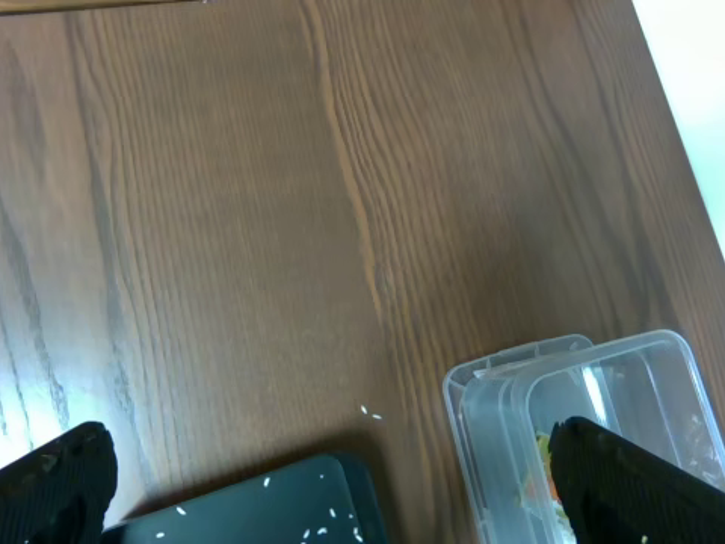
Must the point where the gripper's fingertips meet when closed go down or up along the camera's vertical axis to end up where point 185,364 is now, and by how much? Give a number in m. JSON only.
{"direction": "down", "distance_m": 0.034}

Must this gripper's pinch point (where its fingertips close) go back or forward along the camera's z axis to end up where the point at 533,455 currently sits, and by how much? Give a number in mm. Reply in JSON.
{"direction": "forward", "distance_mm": 210}

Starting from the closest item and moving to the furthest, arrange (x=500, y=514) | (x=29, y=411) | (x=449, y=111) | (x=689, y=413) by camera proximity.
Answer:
1. (x=29, y=411)
2. (x=689, y=413)
3. (x=500, y=514)
4. (x=449, y=111)

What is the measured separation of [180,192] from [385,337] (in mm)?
197

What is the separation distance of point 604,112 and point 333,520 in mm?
444

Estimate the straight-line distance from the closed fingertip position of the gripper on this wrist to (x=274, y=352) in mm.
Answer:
280

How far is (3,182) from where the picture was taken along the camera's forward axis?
0.340m

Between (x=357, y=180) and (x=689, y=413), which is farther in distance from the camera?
(x=357, y=180)

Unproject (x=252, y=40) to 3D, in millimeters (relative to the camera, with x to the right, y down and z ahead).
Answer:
(-94, -198, 412)

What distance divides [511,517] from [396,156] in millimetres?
297

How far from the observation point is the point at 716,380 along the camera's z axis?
1.528ft

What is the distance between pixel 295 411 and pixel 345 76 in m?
0.284

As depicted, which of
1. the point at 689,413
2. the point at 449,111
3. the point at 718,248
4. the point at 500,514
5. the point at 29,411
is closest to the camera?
the point at 29,411

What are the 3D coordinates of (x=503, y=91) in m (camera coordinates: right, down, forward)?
(0.131, -0.168, 0.466)

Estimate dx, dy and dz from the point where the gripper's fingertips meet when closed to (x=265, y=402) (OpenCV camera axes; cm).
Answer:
(-6.5, 6.3, 26.4)

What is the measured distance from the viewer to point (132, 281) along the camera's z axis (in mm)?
350

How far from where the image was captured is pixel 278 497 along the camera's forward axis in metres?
0.344

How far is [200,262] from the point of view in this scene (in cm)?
36.6

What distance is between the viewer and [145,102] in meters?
0.378

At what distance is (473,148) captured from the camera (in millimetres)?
446

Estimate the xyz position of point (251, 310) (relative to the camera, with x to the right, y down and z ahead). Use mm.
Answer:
(-85, 29, 369)

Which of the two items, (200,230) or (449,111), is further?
(449,111)

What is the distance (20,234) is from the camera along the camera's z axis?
1.102ft

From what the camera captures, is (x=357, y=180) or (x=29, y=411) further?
(x=357, y=180)

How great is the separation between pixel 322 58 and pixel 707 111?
36.9cm

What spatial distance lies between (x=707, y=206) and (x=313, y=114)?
0.397 meters

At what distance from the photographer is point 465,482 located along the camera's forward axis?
385 mm
